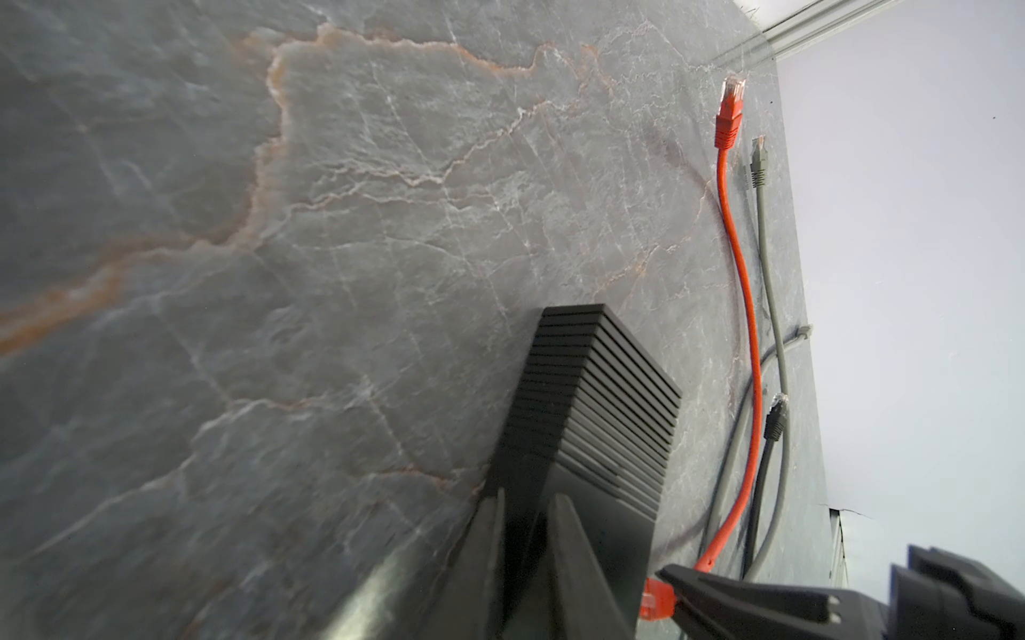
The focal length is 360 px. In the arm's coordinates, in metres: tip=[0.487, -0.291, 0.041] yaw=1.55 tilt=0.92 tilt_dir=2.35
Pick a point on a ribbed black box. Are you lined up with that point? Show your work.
Ribbed black box: pixel (585, 441)
Where the gripper would land, going straight down: (516, 523)
Offset right in the picture ≈ 0.023 m
Offset up in the picture ≈ 0.017 m
Picture right, in the arm's axes = (cos(yaw), sin(yaw)) = (cos(1.55), sin(1.55)) = (0.021, 1.000)
Picture up, in the arm's axes = (-sin(yaw), cos(yaw)) = (-1.000, 0.021)
Move = offset right * picture right + offset up * picture up = 0.023 * (0.021, 1.000) + 0.017 * (-1.000, 0.021) = (-0.017, 0.023) m
Goal = tip + move = (0.487, -0.291) + (-0.017, 0.023) = (0.470, -0.268) m
Length of the move = sqrt((-0.017)^2 + 0.023^2) = 0.029 m
Lined up (within 0.02 m)? 0.029 >= 0.02, so no
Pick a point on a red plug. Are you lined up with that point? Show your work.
Red plug: pixel (727, 121)
Where the gripper would land, going straight down: (516, 523)
Offset right in the picture ≈ 0.182 m
Offset up in the picture ≈ 0.189 m
Picture right, in the arm's axes = (cos(yaw), sin(yaw)) = (cos(1.55), sin(1.55)) = (0.021, 1.000)
Picture up, in the arm's axes = (-sin(yaw), cos(yaw)) = (-1.000, 0.021)
Move = offset right * picture right + offset up * picture up = 0.182 * (0.021, 1.000) + 0.189 * (-1.000, 0.021) = (-0.185, 0.186) m
Goal = tip + move = (0.487, -0.291) + (-0.185, 0.186) = (0.302, -0.105) m
Length of the move = sqrt((-0.185)^2 + 0.186^2) = 0.262 m
Lined up (within 0.02 m)? 0.262 >= 0.02, so no
